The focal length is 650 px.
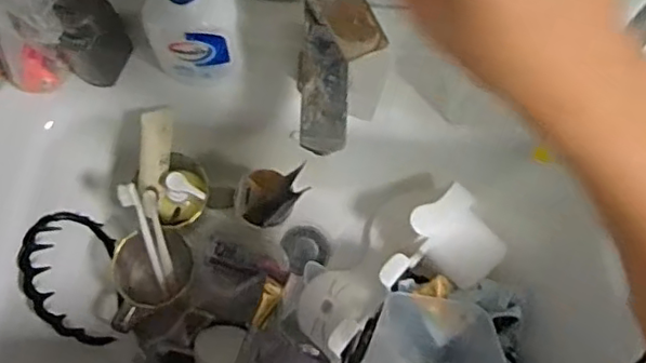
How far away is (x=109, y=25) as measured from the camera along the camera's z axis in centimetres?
62.8

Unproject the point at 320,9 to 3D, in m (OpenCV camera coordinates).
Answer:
(-0.003, -0.148, 0.545)

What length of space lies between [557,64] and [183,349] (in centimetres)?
57.9

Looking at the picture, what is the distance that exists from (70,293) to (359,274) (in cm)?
33.1

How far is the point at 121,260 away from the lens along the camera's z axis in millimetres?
754

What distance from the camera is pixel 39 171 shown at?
26.79 inches

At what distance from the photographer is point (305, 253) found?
83.3 centimetres

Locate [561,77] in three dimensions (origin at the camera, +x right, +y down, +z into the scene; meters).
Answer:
(0.083, -0.037, 0.232)

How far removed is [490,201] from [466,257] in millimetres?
104

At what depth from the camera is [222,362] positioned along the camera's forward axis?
0.691 m

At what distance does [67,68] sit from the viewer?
676 mm

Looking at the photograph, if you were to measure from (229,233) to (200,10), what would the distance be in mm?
310

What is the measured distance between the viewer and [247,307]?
71.0 centimetres

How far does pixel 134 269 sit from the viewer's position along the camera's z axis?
2.502ft

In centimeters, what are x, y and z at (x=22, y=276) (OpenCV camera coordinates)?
(-30.5, 9.5, 64.2)

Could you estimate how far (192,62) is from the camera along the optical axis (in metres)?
0.648
